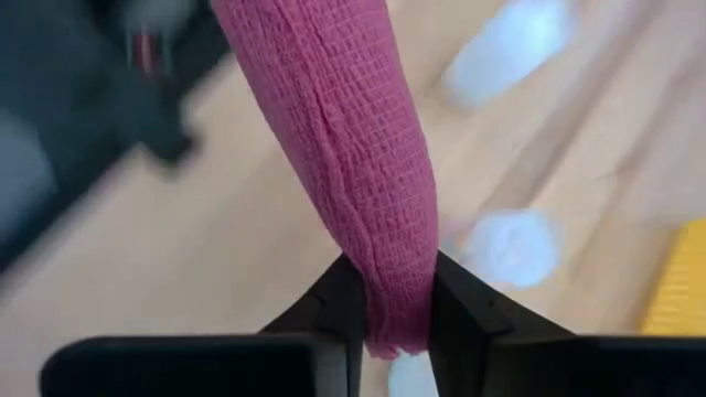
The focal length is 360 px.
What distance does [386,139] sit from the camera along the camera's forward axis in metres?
0.076

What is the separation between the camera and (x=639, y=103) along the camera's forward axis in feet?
0.783

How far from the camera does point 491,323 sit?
0.201 feet

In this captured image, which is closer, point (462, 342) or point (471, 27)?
point (462, 342)

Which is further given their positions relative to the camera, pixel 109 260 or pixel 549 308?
pixel 549 308

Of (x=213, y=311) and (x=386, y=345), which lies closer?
(x=386, y=345)

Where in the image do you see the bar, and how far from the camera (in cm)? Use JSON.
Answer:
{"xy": [353, 154], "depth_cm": 7.5}

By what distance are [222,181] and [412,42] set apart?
13.5 cm

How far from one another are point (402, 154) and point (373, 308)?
0.121ft

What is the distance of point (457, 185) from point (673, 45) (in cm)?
20.1

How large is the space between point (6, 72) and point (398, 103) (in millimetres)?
196

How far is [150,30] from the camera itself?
180mm

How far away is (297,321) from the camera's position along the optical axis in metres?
0.062

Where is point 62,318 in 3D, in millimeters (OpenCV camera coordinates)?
(-129, 51, 155)

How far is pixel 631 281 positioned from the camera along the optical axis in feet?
0.719

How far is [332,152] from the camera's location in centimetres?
7.5

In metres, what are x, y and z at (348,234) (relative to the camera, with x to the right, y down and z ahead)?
(-0.002, 0.008, 0.080)

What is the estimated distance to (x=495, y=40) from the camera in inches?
6.63
